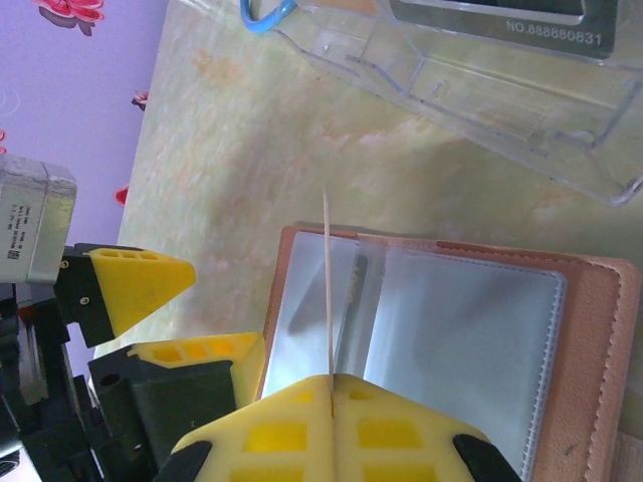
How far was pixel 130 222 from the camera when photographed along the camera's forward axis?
0.550m

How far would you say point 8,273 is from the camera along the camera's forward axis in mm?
137

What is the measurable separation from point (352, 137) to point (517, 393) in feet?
0.448

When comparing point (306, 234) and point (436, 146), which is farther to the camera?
point (306, 234)

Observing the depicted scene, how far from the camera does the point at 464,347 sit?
4.92 inches

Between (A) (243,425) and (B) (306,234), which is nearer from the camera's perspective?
(A) (243,425)

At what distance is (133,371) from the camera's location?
5.42 inches

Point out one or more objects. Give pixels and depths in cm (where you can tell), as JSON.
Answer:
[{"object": "credit card", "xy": [328, 290]}, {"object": "card holder", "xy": [594, 341], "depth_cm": 9.9}, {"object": "dark card", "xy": [502, 12]}, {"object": "table", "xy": [251, 152], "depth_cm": 28.6}, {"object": "clear tray", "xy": [482, 95]}]

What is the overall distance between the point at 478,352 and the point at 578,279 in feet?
0.118

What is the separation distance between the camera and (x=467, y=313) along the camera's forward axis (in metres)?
0.127

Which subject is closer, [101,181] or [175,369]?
[175,369]

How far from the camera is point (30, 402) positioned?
13.9 centimetres

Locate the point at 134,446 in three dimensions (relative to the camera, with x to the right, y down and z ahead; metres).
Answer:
(-0.070, 0.075, 0.142)

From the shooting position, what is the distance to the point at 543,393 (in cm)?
10.5

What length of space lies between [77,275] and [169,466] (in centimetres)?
20.6

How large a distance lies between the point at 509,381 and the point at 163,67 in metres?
0.628

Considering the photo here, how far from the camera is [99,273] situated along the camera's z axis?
0.231 m

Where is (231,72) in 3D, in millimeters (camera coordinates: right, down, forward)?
(-84, -152, 351)
